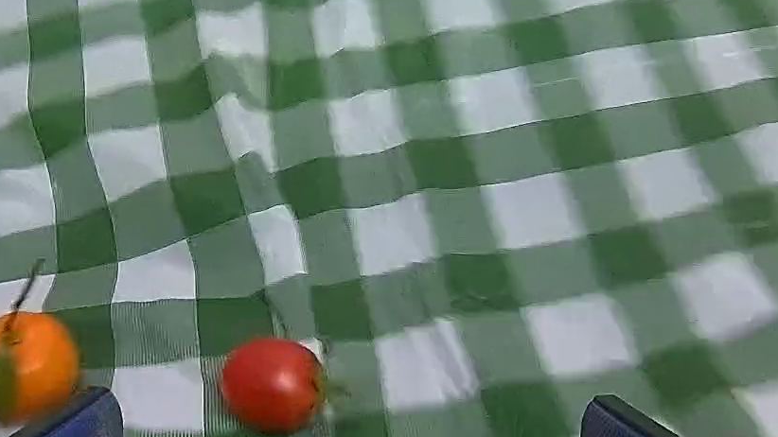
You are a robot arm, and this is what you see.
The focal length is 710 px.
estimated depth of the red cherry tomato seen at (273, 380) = 21.7 cm
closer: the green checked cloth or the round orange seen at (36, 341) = the round orange
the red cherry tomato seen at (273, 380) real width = 3.4 cm
